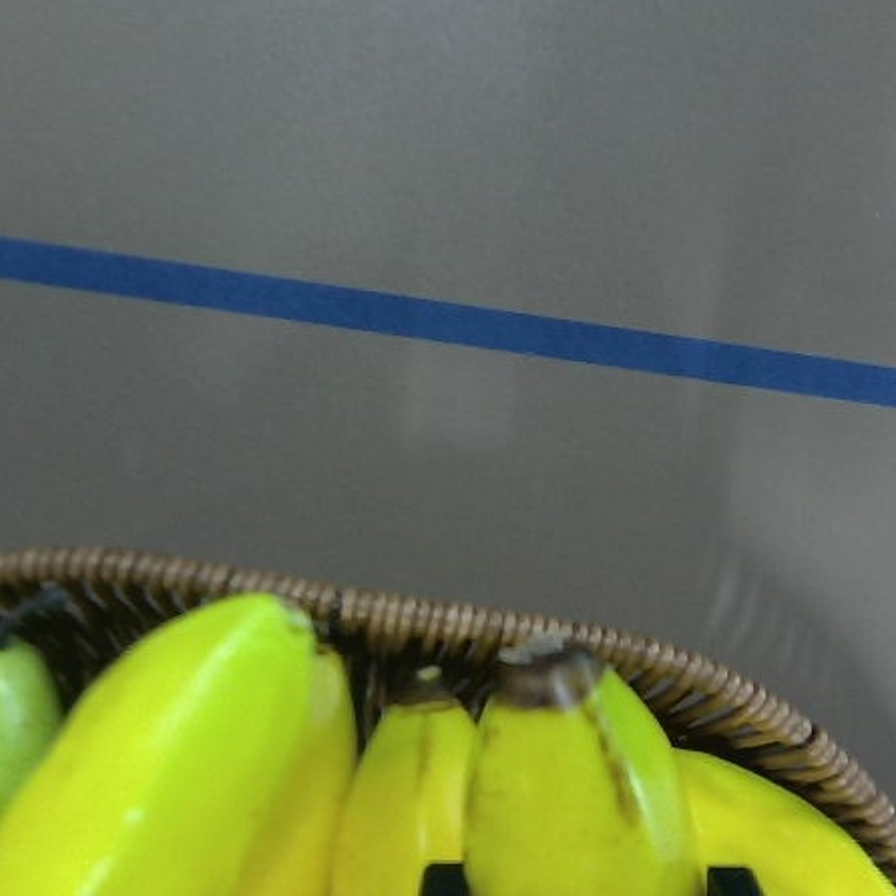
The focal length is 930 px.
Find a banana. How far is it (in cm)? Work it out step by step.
Pixel: (575, 800)
Endpoints: (473, 766), (674, 766)
Size in the image = 674 - 473 = 201 px
True size ~ 3.2 cm
Depth = focal length * true size / size in the image = 930 * 3.2 / 201 = 14.8 cm
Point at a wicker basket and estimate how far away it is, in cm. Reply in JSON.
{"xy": [710, 706], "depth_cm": 20.3}
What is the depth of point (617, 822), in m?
0.136
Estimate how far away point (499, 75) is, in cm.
22.8
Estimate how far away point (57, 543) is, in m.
0.234
